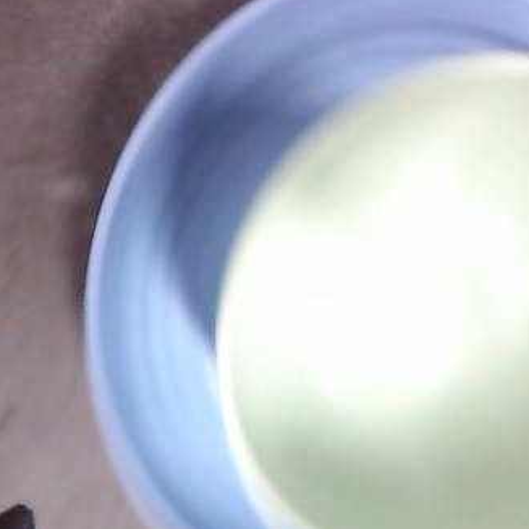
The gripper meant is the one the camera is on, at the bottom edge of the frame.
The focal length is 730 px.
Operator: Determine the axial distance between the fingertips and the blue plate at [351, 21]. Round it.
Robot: Around 11 centimetres
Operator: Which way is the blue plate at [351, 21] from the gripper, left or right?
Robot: Right
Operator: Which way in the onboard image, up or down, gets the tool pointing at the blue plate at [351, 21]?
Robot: Up
